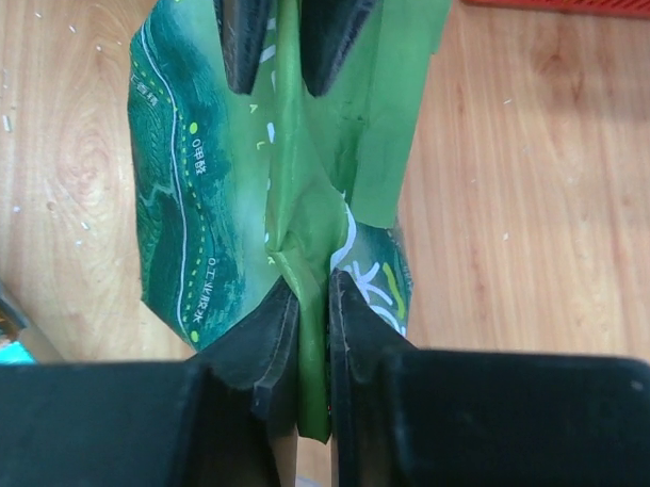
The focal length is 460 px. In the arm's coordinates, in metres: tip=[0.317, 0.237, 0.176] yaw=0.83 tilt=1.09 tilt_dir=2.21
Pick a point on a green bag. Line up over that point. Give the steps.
Green bag: at (229, 233)
Spot straight below the gripper: (231, 297)
Error right in the picture ≈ -0.022 m
Error up in the picture ≈ 0.020 m
Picture right, in the arm's axes = (cos(yaw), sin(yaw)) = (cos(0.83), sin(0.83)) = (0.675, 0.738)
Picture up, in the arm's axes = (-sin(yaw), cos(yaw)) = (-0.738, 0.675)
Move = error right × picture right + error up × picture up = -0.022 × (0.675, 0.738) + 0.020 × (-0.738, 0.675) = (-0.030, -0.003) m
Goal = tip + move = (0.317, 0.237) + (-0.030, -0.003) = (0.287, 0.234) m
Distance to move = √((-0.030)² + (-0.003)²) = 0.030 m
Lined up before the move (within 0.02 m)? 0.030 ≥ 0.02, so no
